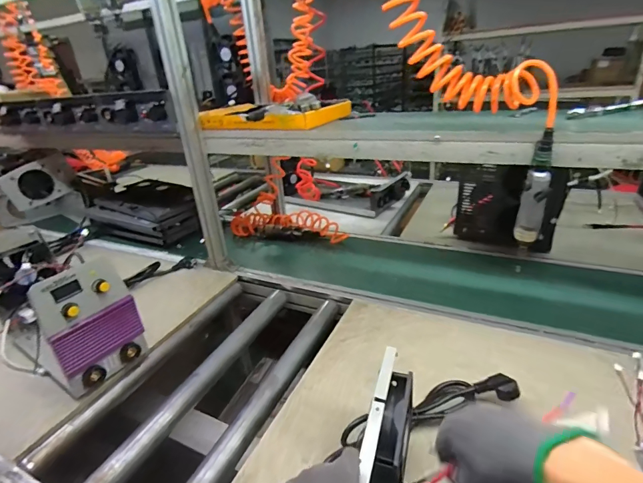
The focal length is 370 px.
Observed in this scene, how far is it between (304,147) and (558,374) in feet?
2.257

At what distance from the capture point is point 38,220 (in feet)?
5.268

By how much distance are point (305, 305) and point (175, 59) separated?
697mm

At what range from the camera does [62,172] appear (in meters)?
1.555

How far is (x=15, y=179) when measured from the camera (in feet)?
4.493

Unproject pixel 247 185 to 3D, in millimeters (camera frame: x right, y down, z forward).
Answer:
(-398, -298, 1993)

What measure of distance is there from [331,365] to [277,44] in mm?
1100

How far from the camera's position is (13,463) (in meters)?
0.596

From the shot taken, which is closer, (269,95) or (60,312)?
(60,312)

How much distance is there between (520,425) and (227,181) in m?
2.039

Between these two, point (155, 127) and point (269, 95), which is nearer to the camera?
point (155, 127)

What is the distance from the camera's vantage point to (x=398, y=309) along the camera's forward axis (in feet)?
2.857

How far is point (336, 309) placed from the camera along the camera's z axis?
948 mm

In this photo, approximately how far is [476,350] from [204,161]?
81.2cm

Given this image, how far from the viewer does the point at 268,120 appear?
86.6cm

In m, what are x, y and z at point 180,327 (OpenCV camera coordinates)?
(-0.339, 0.208, 0.896)

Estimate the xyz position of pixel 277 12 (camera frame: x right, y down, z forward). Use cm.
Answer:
(-14.5, -76.0, 123.6)

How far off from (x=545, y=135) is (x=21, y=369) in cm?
111.0

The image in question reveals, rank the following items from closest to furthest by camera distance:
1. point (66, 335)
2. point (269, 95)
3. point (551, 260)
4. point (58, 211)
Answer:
point (66, 335)
point (551, 260)
point (269, 95)
point (58, 211)

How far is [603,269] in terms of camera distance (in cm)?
98.7

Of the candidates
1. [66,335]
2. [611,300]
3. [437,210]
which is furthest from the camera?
[437,210]

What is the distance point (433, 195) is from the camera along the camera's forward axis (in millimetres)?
1564

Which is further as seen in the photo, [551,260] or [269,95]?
[269,95]
